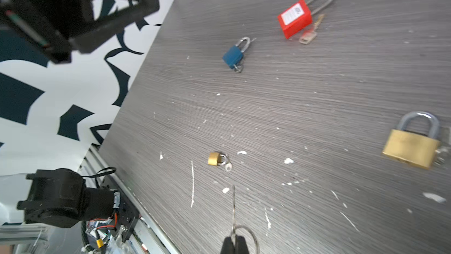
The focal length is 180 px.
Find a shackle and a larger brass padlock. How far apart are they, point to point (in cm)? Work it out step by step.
Shackle: pixel (415, 114), depth ≈ 18.6 cm
Larger brass padlock: pixel (411, 148), depth ≈ 17.6 cm
Offset across the image ≈ 3.5 cm
Depth offset = 18.6 − 17.6 = 1.0 cm
Straight-line distance = √(offset across the image² + depth offset²) = √(3.5² + 1.0²) = 3.6 cm
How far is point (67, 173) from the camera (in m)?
0.335
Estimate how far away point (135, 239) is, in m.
0.361
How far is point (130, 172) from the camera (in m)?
0.446
